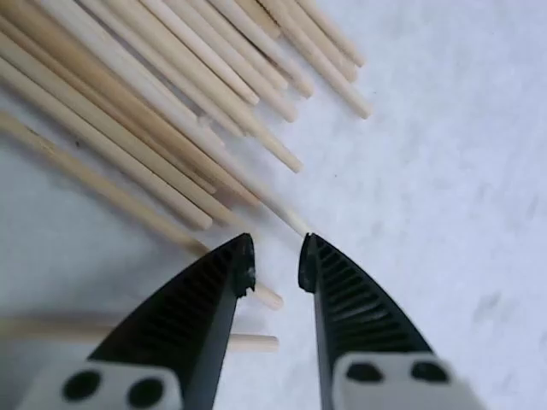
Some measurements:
### Taking depth into account, what's the distance between the point at (396, 344) and the point at (202, 149)? Answer in centimetres. Answer in JSON.
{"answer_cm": 9.2}

### Taking depth into account, what's the distance between the point at (278, 260) and the point at (342, 283)? Answer in centimetres. Answer in JSON.
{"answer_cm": 5.2}

### Taking depth into account, what's the distance between the point at (522, 174) and the point at (160, 35)? Answer in centimetres. Answer in JSON.
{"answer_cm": 18.6}

### In terms of depth, which comes first from the camera: the point at (396, 344) or the point at (522, 174)? Answer in JSON.
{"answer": "point at (396, 344)"}

### please estimate depth for the point at (136, 35)
Answer in centimetres. Answer in JSON.
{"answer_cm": 12.9}

### Quick one: the point at (160, 35) nearer the lens than the point at (278, 260)? Answer in JSON.
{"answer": true}

